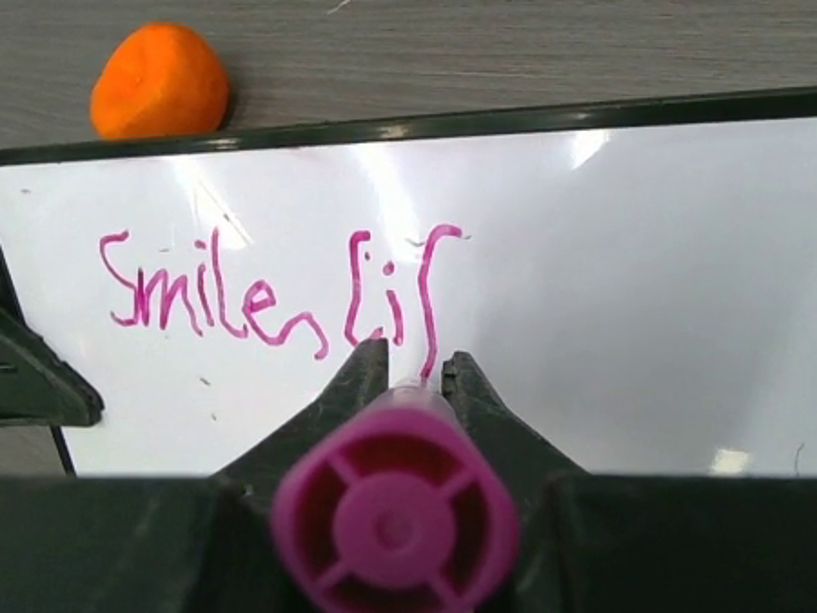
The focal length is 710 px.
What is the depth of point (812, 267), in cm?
14.5
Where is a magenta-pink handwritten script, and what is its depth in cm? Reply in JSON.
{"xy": [196, 296], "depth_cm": 22.7}
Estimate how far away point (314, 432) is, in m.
0.096
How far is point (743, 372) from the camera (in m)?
0.158
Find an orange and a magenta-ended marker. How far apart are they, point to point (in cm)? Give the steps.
Orange: at (164, 84), depth ≈ 38.8 cm
Magenta-ended marker: at (394, 519), depth ≈ 5.2 cm
Offset in the image plane ≈ 18.9 cm
Depth offset = 38.8 - 5.2 = 33.6 cm
Distance = √(offset in the image plane² + depth offset²) = √(18.9² + 33.6²) = 38.6 cm
